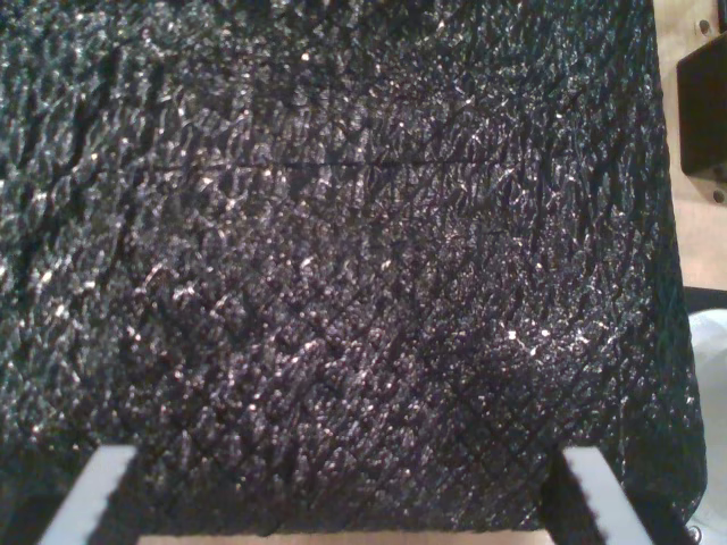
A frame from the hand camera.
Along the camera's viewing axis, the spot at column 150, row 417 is 17.6 centimetres out.
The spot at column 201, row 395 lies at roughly 18.0 centimetres from the camera.
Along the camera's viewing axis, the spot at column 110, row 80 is 19.2 centimetres out.
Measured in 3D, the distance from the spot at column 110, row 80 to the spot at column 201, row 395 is 9.0 centimetres.
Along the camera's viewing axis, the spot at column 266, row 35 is 21.1 centimetres out.
